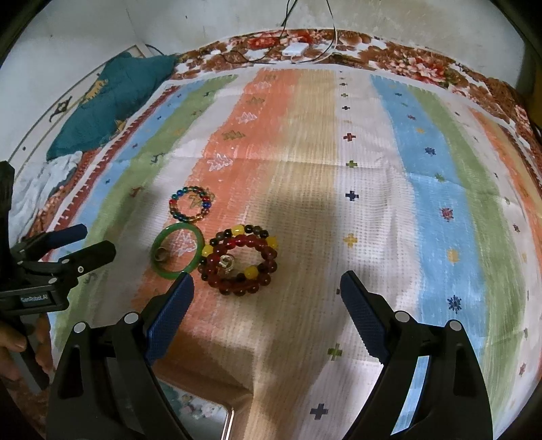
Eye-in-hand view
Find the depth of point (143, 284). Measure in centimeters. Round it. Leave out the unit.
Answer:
21
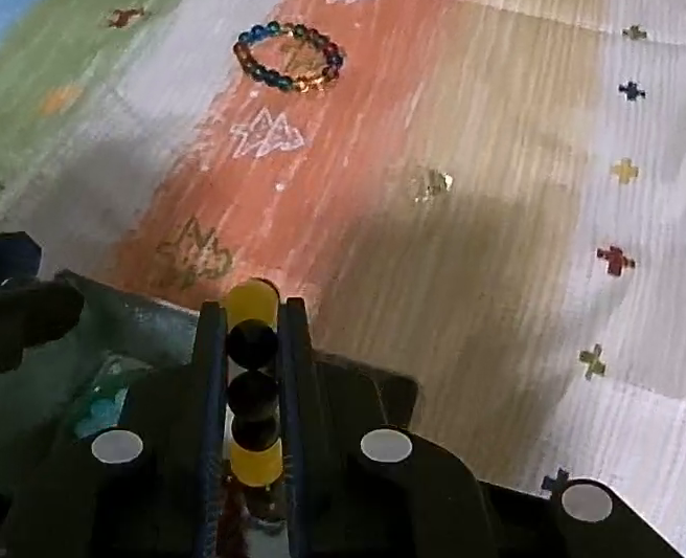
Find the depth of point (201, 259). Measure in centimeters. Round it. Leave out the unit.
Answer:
30
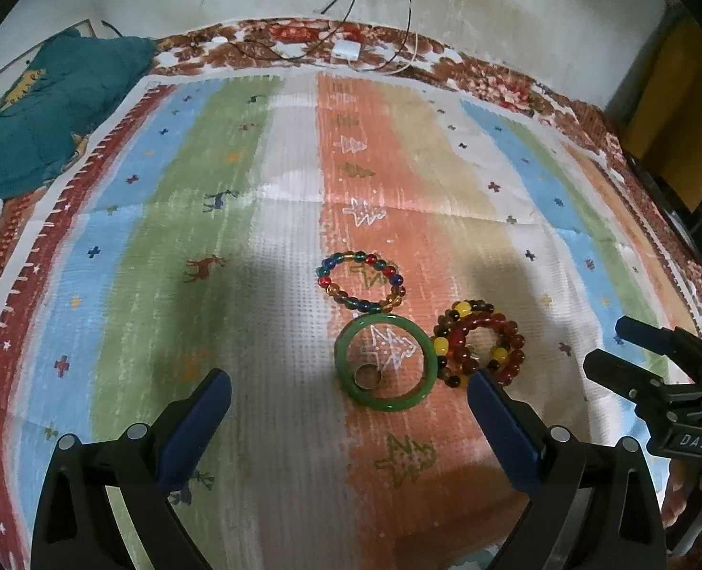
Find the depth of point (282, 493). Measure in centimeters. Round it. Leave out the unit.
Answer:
14
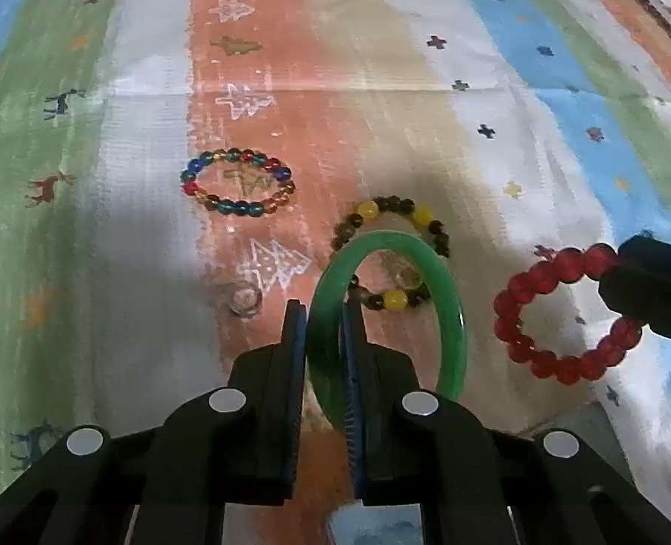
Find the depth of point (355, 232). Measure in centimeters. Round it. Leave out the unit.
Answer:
28
